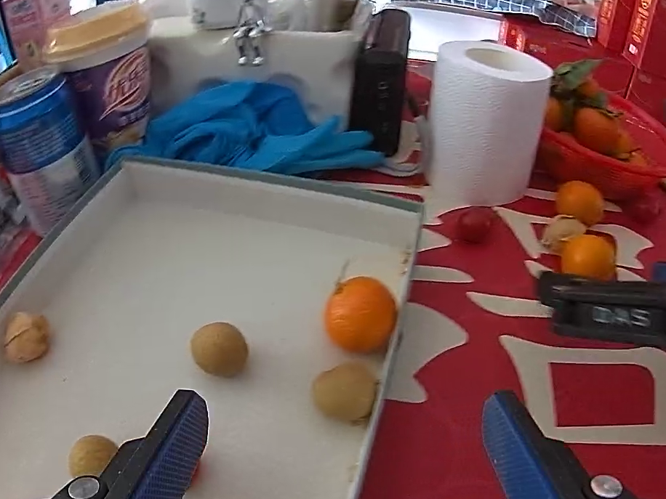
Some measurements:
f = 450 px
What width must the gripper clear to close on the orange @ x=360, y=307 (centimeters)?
3 cm
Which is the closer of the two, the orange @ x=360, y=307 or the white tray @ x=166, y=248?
the orange
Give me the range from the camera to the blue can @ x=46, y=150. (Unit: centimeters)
22 cm
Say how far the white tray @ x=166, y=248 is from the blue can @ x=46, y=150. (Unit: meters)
0.10 m
